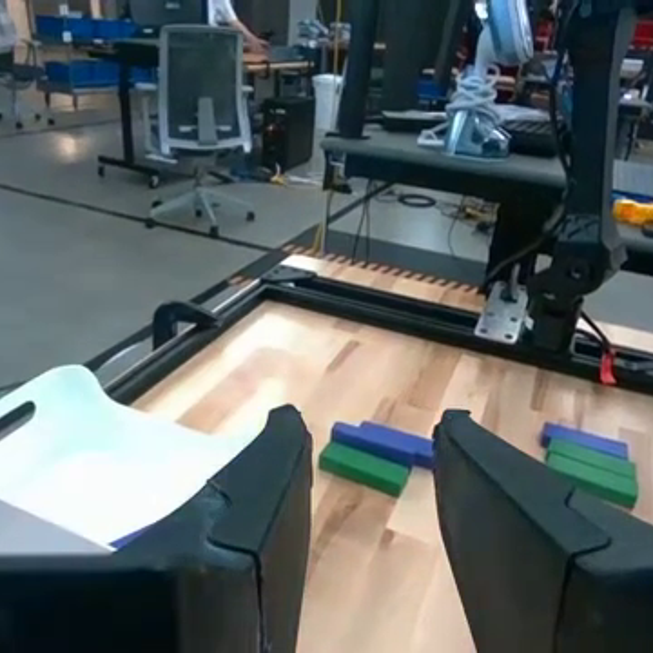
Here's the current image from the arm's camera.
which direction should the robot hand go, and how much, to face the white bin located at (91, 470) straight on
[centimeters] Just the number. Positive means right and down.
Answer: -19.8, +21.3
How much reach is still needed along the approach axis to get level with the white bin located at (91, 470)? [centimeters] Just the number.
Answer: 31.2
